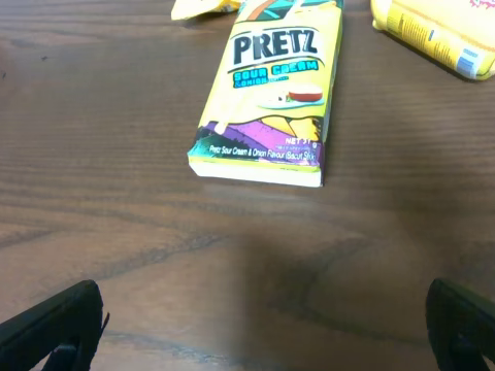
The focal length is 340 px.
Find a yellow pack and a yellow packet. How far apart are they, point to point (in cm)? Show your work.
Yellow pack: pixel (263, 127), depth ≈ 19.0 cm
Yellow packet: pixel (471, 32), depth ≈ 19.4 cm
Difference in the image plane ≈ 13.5 cm
Depth difference = 19.4 - 19.0 = 0.4 cm
Straight-line distance = √(difference in the image plane² + depth difference²) = √(13.5² + 0.4²) = 13.5 cm
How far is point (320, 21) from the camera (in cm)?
22.4
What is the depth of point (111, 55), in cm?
28.3
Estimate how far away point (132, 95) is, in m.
0.257
